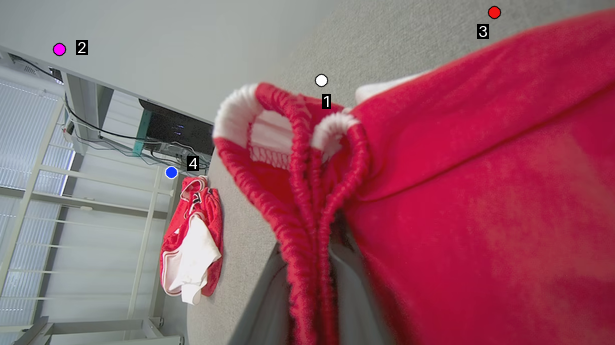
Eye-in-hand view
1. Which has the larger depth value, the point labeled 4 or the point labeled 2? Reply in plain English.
It would be the point labeled 4.
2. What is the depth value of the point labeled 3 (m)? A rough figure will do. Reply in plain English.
About 0.12 m.
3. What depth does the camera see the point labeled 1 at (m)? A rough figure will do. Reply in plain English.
Roughly 0.25 m from the viewpoint.
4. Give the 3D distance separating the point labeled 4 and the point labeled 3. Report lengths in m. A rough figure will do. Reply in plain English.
I get 2.64 m.
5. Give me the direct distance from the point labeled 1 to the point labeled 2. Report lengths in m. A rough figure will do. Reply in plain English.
Close to 0.87 m.
